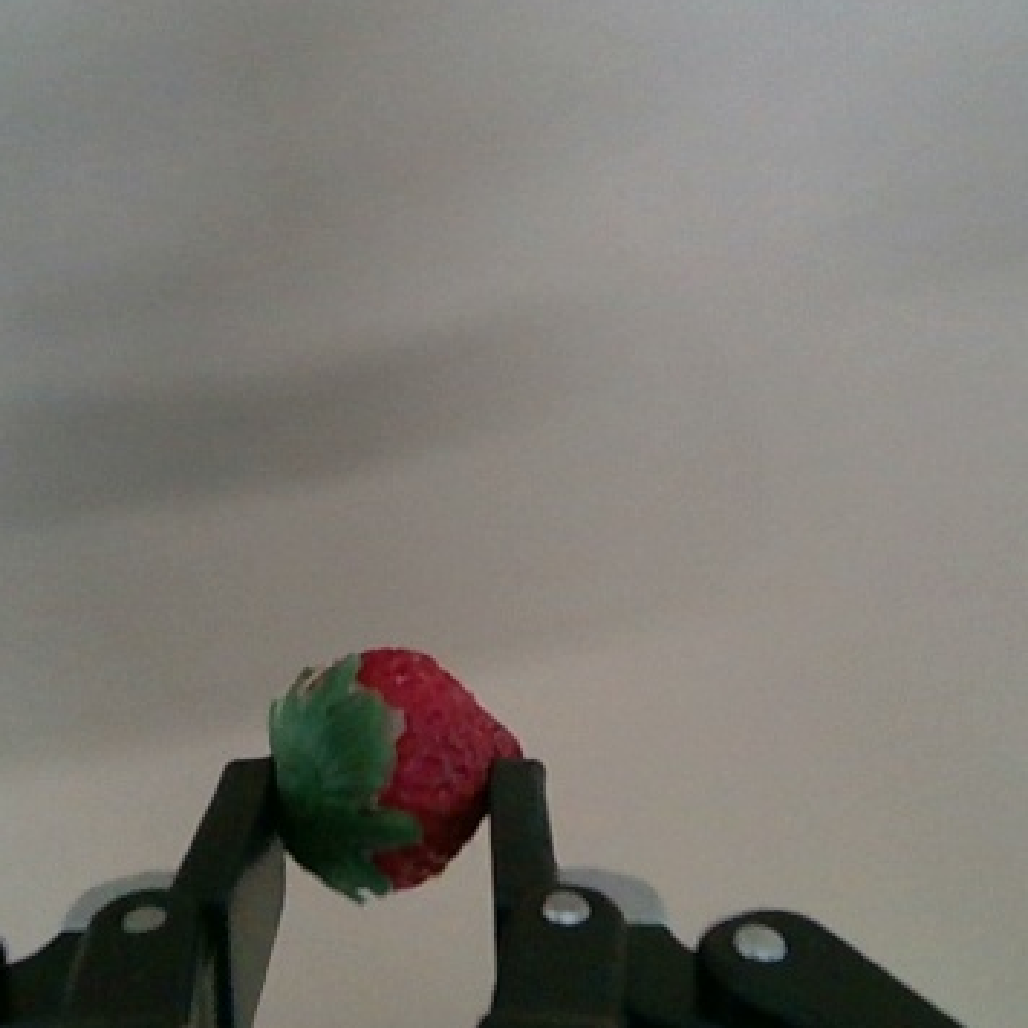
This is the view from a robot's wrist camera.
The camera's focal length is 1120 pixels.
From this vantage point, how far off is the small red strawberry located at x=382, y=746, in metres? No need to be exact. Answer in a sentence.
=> The small red strawberry located at x=382, y=746 lies at roughly 0.14 metres from the camera.
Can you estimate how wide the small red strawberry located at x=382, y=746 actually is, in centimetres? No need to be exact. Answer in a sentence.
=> The estimated width of the small red strawberry located at x=382, y=746 is 3 centimetres.
